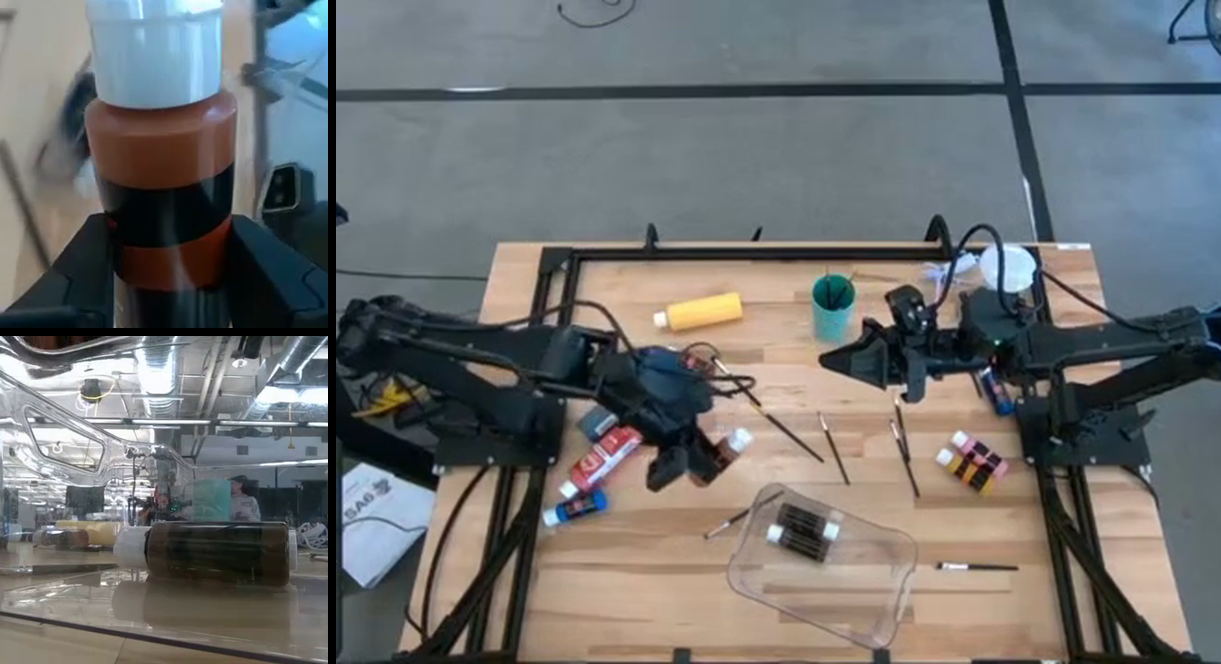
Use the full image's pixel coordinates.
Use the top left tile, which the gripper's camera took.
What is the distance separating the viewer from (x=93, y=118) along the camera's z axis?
89 mm

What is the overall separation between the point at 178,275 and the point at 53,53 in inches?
11.96

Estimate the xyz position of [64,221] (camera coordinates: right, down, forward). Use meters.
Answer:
(-0.078, 0.045, 0.326)

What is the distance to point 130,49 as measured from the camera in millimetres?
80

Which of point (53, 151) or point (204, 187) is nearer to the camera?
point (204, 187)

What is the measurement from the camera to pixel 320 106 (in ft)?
6.564

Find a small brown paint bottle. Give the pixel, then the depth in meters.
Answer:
[159, 175], 0.085 meters

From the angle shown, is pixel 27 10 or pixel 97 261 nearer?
pixel 97 261

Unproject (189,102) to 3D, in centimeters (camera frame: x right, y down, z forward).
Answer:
(0.5, -1.2, 8.5)

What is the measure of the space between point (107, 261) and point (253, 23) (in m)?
0.488

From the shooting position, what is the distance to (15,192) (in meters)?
0.310

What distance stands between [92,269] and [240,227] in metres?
0.037

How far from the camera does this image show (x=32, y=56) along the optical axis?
1.130 ft

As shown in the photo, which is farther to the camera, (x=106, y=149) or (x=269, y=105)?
(x=269, y=105)

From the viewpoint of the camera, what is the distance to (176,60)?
81 mm

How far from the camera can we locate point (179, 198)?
8.7cm

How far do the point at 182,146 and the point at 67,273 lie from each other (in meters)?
0.032

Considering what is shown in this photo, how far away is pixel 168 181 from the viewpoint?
8.5 cm
